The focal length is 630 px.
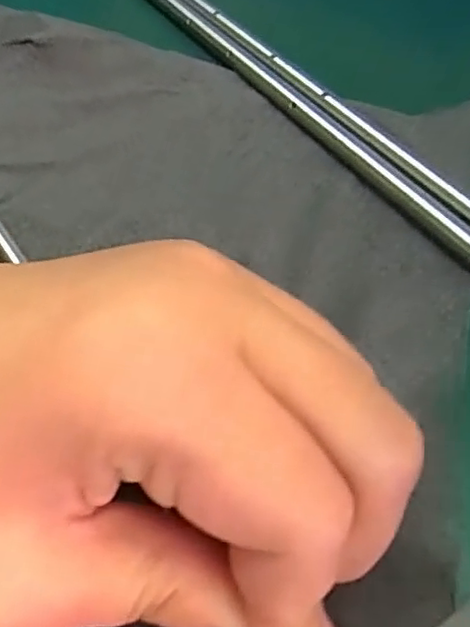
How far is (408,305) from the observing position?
0.172 m

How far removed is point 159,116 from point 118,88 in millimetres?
21

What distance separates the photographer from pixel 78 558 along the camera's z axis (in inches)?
4.37

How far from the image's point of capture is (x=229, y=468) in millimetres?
93

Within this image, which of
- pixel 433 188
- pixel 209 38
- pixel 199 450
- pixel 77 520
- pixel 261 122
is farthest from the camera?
pixel 209 38

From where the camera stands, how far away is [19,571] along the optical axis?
10.7 cm

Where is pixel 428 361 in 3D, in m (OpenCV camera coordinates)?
(0.048, 0.011, 0.163)

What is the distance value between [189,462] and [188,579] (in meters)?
0.034

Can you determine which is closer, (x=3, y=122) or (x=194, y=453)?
(x=194, y=453)

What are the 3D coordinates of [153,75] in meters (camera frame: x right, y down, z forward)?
(-0.030, -0.088, 0.224)

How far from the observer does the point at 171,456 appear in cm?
9.3

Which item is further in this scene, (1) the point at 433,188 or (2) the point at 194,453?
(1) the point at 433,188

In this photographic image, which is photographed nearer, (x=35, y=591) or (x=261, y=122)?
(x=35, y=591)

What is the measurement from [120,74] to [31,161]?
4.9 cm

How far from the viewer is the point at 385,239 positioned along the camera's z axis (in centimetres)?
18.5

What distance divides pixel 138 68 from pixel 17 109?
4.7 cm

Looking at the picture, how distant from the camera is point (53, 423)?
9.3cm

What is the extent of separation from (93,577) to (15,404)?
3.6 centimetres

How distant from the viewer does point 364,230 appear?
0.187 m

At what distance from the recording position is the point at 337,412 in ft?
0.340

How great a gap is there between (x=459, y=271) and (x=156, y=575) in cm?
11.3

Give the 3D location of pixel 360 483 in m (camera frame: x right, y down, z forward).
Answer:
(0.020, 0.026, 0.105)

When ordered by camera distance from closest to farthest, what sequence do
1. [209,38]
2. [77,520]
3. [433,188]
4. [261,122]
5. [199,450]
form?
[199,450] → [77,520] → [433,188] → [261,122] → [209,38]
